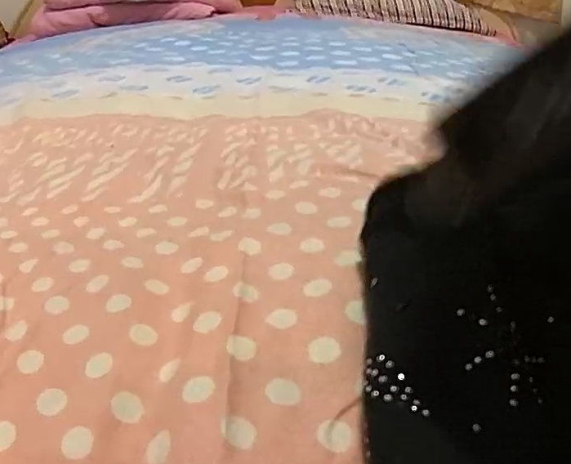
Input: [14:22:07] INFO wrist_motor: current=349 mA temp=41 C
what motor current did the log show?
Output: the log showed a current of 349 mA.
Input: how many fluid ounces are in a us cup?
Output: 8 fluid ounces
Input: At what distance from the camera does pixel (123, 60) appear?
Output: The distance between the camera and pixel (123, 60) comes out to 63.7 centimeters.
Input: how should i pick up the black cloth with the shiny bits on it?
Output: grip a plain part of the fabric gently so you don't snag or pull off the shiny bits.
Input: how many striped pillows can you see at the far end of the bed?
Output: there's one striped pillow.
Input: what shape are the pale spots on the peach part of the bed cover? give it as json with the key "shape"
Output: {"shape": "oval"}
